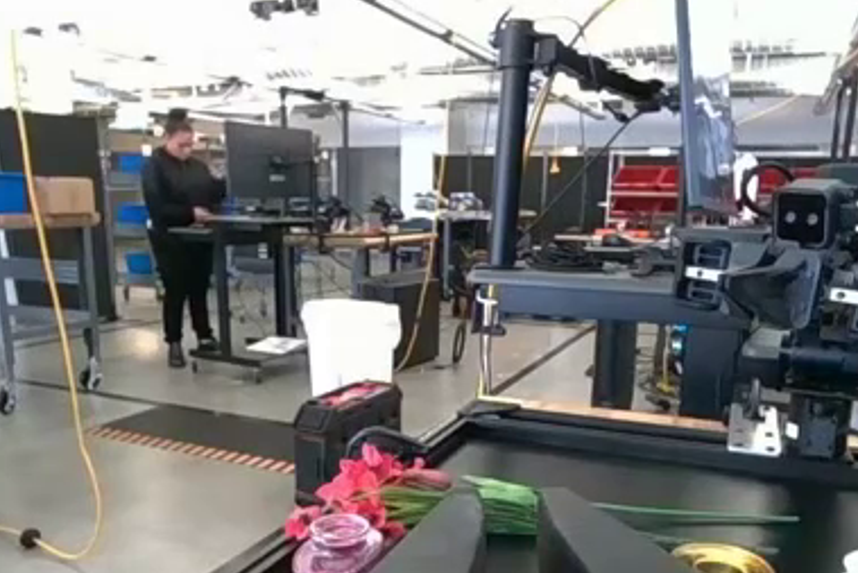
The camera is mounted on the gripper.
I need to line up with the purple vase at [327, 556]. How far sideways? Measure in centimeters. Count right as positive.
-7.9

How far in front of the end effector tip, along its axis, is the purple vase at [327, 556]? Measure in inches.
10.5

